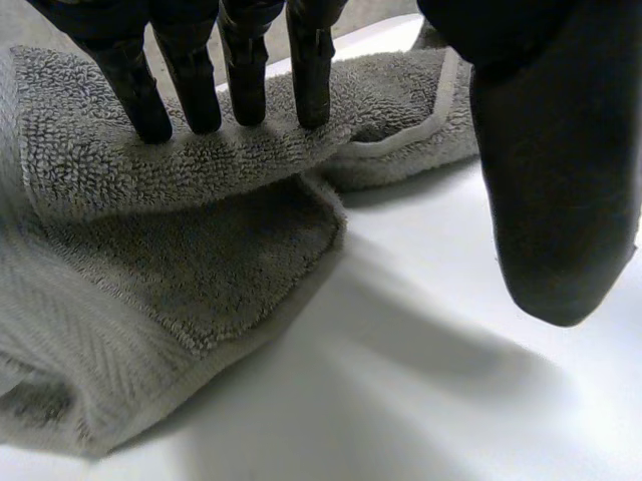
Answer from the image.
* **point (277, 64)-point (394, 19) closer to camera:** point (277, 64)
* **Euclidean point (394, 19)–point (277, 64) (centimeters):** 31.9
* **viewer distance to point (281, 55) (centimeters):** 78.2
